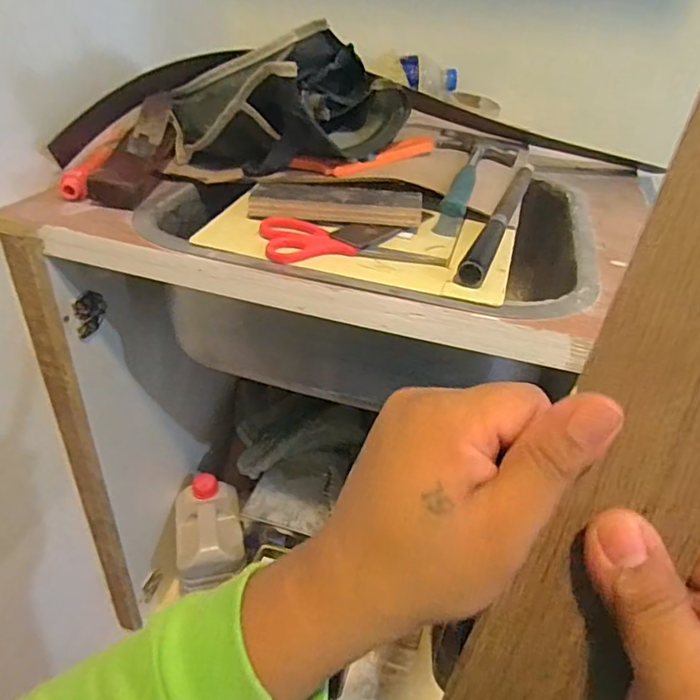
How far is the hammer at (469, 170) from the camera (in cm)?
64.6
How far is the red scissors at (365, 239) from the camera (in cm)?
53.6
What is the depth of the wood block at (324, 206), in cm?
57.7
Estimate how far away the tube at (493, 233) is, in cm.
60.3
